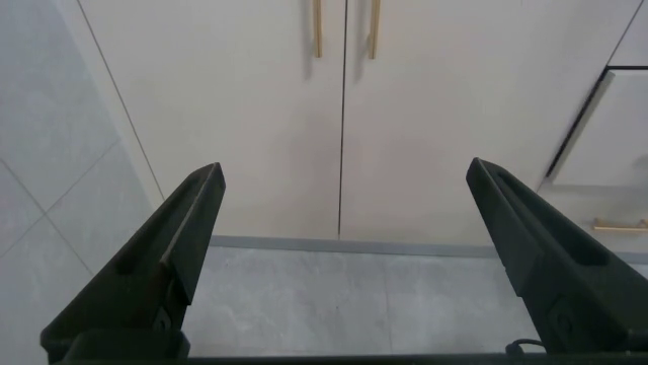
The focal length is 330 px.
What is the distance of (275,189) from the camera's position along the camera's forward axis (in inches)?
28.44

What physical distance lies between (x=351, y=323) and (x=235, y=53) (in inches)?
24.70

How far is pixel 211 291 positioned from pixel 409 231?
1.712 ft

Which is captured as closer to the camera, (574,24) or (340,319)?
(574,24)

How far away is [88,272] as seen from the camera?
59.8 centimetres

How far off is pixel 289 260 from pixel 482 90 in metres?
0.628

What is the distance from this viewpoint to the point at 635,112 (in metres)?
0.554

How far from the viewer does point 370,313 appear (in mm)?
791

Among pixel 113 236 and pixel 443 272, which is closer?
pixel 113 236

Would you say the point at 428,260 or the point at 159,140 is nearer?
the point at 159,140

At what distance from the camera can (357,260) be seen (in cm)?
91.0

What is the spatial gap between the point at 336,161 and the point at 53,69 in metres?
0.495

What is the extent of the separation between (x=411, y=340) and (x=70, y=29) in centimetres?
88.7

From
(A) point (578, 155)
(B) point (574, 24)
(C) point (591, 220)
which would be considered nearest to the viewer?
(B) point (574, 24)

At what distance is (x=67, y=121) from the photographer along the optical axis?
0.538 meters

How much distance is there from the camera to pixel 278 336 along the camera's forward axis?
2.480ft

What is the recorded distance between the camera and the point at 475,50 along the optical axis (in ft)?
1.652

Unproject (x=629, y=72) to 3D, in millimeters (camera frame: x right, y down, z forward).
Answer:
(492, -185, 512)

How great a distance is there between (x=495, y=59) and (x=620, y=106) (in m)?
0.249

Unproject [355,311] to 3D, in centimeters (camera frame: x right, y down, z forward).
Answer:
(8.5, 30.0, 79.7)

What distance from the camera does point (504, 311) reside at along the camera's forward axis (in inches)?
30.88

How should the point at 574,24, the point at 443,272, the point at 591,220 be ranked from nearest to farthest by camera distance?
1. the point at 574,24
2. the point at 591,220
3. the point at 443,272

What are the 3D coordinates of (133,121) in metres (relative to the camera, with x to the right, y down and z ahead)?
(-0.364, -0.130, 0.633)
